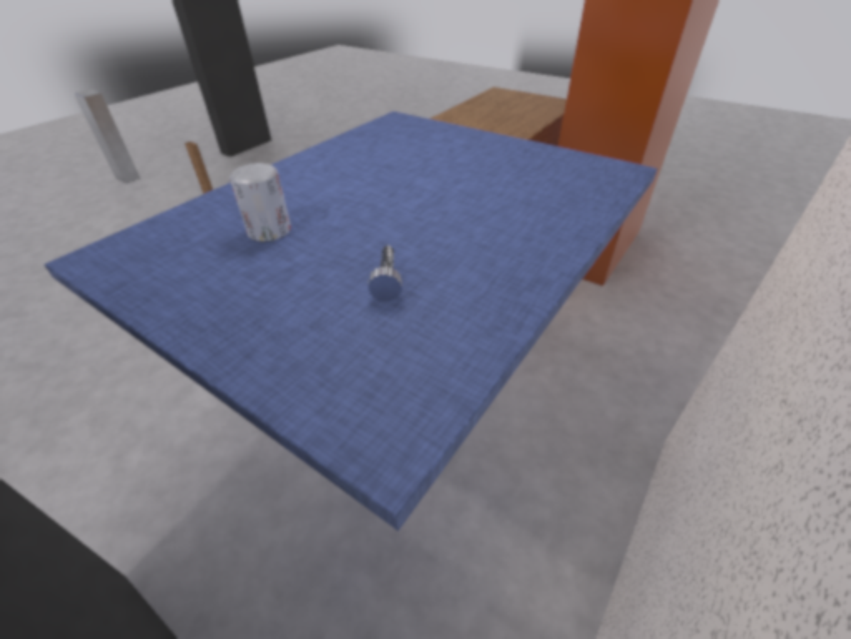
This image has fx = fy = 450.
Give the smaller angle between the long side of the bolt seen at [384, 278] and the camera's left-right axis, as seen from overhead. approx. 89 deg
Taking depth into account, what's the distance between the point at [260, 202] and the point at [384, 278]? approx. 0.26 meters
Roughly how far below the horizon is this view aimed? approx. 42 deg
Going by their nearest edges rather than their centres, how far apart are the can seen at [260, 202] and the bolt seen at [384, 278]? approx. 0.19 meters
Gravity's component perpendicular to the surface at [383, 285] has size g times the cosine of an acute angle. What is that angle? approx. 89 deg
